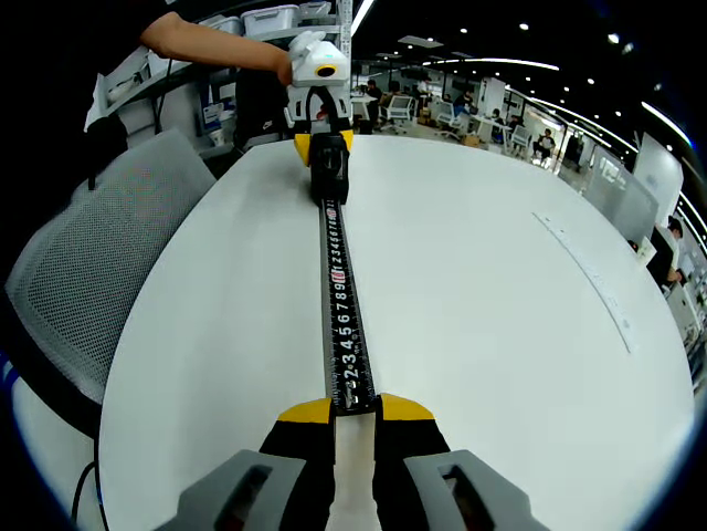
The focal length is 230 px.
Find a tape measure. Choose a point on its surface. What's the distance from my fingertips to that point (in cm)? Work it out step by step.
Where the fingertips would meet: at (363, 389), depth ≈ 12.5 cm
Tape measure: at (351, 389), depth ≈ 11.7 cm
Forward = object depth - fingertip depth = 11.7 - 12.5 = -0.8 cm
Right of the fingertips ≈ -0.7 cm
Down from the fingertips ≈ -0.4 cm
Distance = √(forward² + right² + down²) = √((-0.8)² + (-0.7)² + (-0.4)²) = 1.1 cm
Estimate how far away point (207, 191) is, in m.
0.35
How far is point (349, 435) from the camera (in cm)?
11.2
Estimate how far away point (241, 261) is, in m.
0.20
